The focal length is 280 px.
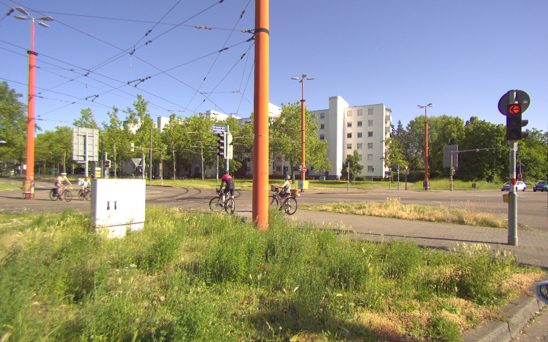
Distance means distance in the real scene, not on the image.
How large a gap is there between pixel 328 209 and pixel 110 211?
8.73 m

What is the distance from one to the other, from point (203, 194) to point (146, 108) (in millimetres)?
30022

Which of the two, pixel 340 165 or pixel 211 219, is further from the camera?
pixel 340 165

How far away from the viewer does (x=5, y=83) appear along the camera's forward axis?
187 ft

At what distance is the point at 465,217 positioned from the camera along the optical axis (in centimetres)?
972

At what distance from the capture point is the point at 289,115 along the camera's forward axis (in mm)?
55388

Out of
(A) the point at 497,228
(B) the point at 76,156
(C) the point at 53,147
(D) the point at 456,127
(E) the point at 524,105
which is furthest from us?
(D) the point at 456,127

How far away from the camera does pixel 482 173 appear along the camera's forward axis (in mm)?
59375

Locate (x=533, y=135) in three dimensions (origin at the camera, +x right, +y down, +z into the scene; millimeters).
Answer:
(62533, -8841, 68331)

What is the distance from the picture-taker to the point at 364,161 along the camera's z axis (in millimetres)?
71166

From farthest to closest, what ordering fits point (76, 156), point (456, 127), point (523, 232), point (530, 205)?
point (456, 127) > point (76, 156) > point (530, 205) > point (523, 232)

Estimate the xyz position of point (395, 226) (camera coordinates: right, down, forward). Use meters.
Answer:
(3.58, 1.55, 8.47)

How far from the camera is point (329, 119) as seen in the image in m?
71.2

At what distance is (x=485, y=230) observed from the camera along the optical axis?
7.86 meters

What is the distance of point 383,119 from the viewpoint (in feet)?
236

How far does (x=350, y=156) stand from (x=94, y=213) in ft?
188

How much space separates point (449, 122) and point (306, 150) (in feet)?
156

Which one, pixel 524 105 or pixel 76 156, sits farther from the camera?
pixel 76 156

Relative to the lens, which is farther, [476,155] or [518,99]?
[476,155]

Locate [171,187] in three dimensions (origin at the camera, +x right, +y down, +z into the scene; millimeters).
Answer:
(-12576, 1685, 33970)

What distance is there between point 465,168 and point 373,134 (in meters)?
21.0

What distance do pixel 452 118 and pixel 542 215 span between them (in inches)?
3019

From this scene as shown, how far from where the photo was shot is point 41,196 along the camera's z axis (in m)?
20.1
